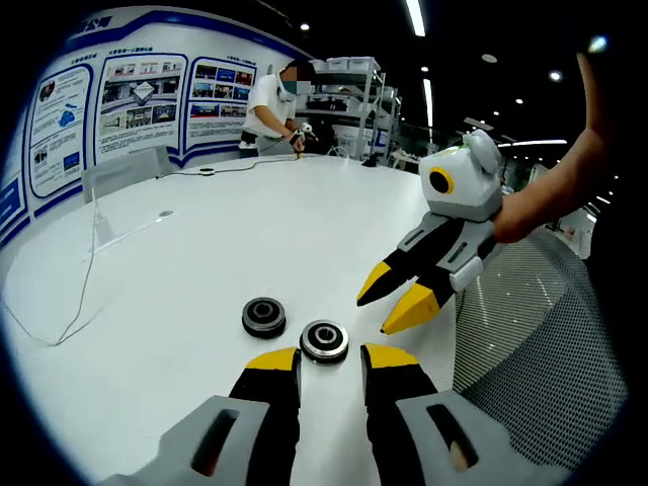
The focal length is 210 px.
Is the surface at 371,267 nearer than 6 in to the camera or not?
no
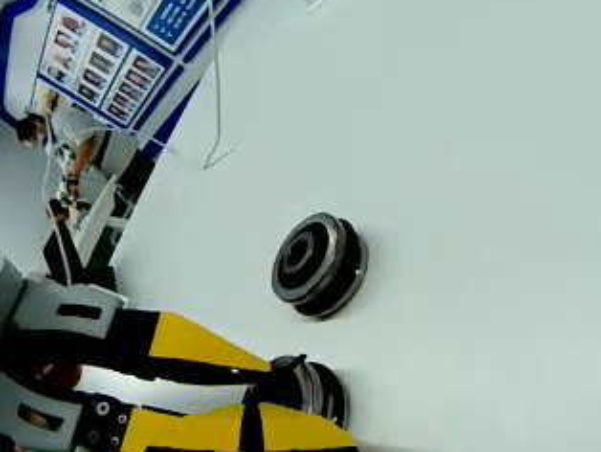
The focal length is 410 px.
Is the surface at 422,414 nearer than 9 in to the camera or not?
yes
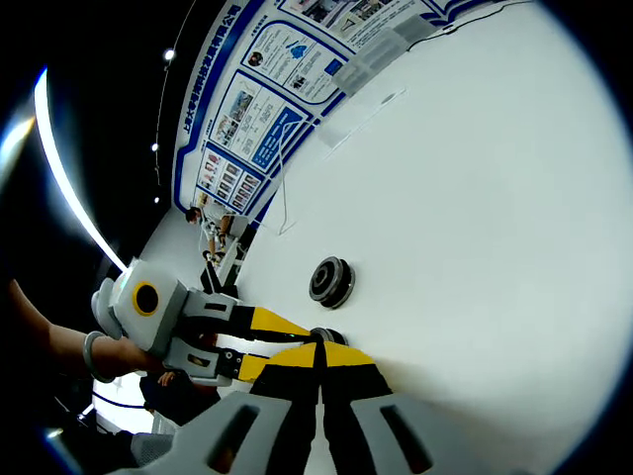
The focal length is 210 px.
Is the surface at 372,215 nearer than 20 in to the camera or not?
yes
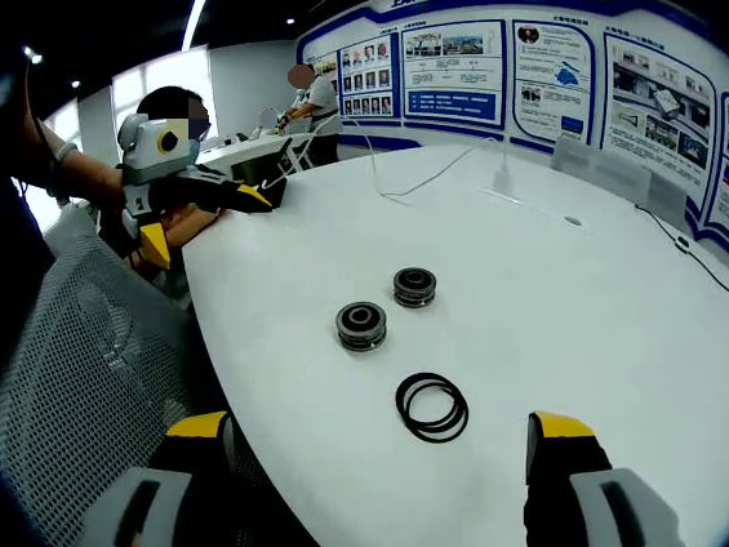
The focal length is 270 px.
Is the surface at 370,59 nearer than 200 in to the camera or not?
yes
